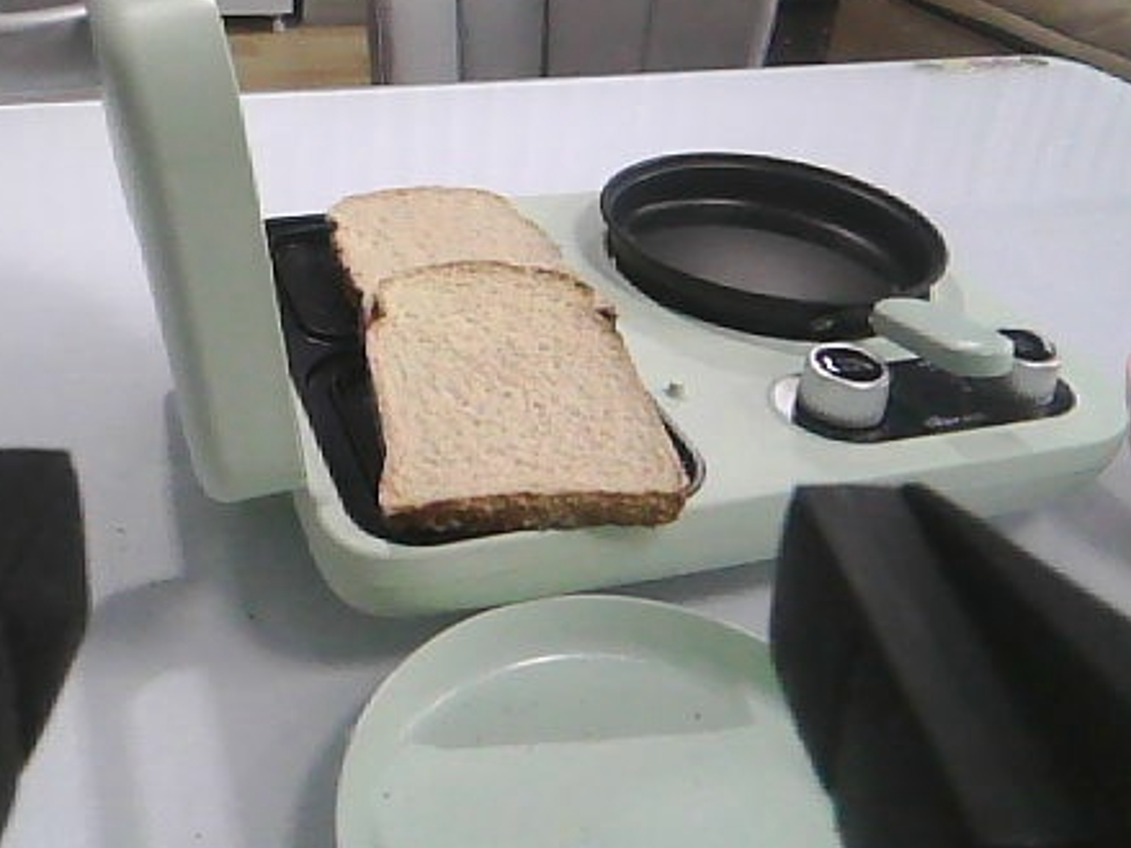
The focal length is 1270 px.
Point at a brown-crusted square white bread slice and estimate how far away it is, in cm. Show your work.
Pixel: (519, 416)
Edge pixels: (377, 401), (644, 388)
Size in pixels = √((644 − 377)² + (401 − 388)²) = 267 px
Physical size ≈ 10.3 cm
Depth = focal length × physical size ÷ size in pixels = 1270 × 10.3 ÷ 267 = 49.0 cm
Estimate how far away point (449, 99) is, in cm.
95.3
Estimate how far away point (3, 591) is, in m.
0.091
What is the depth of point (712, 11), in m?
1.442
